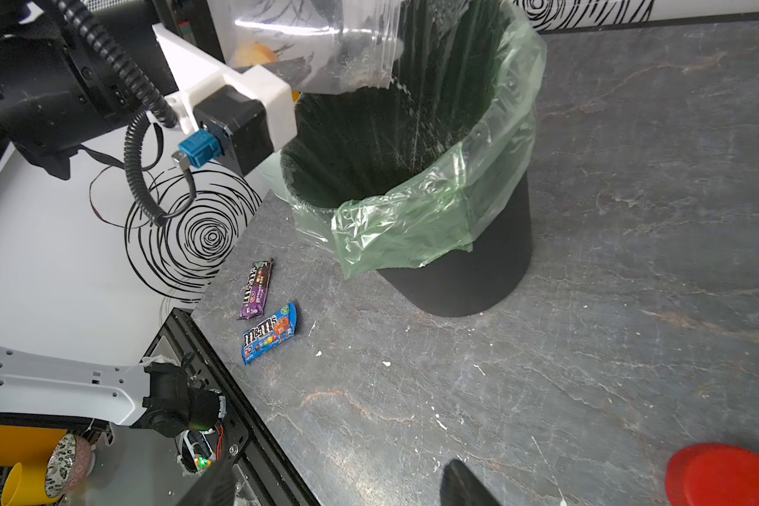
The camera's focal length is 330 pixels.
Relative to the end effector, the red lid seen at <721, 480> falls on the right.
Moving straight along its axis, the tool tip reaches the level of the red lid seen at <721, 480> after 93 mm.
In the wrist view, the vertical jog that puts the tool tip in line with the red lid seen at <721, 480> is 131 mm down.
